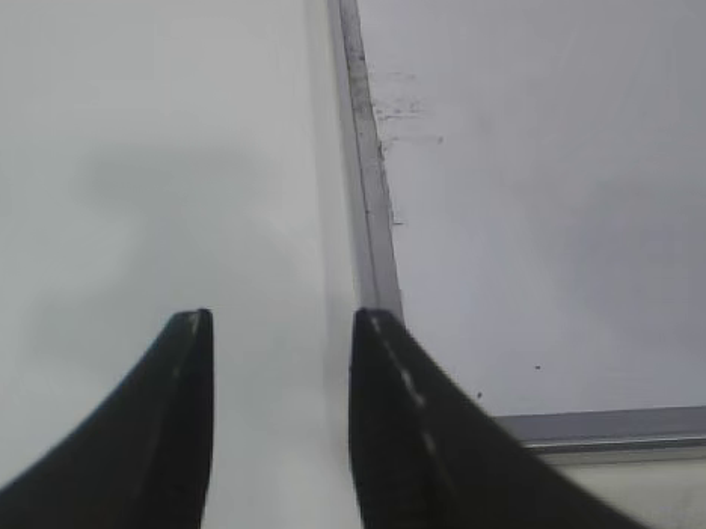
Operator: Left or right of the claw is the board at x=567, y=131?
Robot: For the board at x=567, y=131, it's right.
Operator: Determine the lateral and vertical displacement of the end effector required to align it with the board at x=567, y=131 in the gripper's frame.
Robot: Move the gripper 15.4 cm right and 4.7 cm down.
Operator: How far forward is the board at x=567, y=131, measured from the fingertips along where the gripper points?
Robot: Approximately 27.5 cm.
